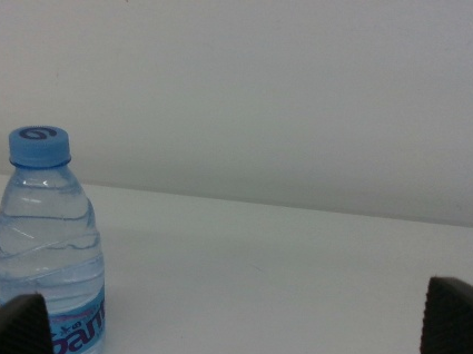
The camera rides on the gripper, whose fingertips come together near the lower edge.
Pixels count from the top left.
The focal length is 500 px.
Give the lateral move that would center the gripper on the bottle. (Unit: centimetres) left 10.4 cm
Give the lateral move that would center the gripper on the blue cap. (Unit: centimetres) left 10.2 cm
Forward distance along the gripper's pointing direction, fingertips to the bottle, in centimetres? 16.0 cm
Along the hand's up/down axis, how far is the blue cap from the gripper's pointing line, in centimetres? up 0.5 cm
